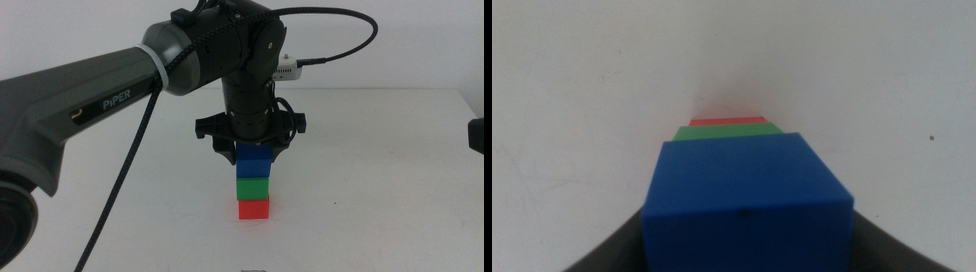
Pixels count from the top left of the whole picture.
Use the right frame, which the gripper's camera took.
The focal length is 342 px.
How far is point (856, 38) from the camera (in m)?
0.226
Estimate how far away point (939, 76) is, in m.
0.232
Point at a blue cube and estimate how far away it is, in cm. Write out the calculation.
Position in the image: (745, 190)
Endpoints: (644, 202), (853, 202)
Span in pixels = 853 - 644 = 209 px
Actual span ≈ 6.0 cm
Depth = focal length × actual span / span in pixels = 342 × 6.0 / 209 = 9.8 cm
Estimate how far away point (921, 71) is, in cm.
23.1
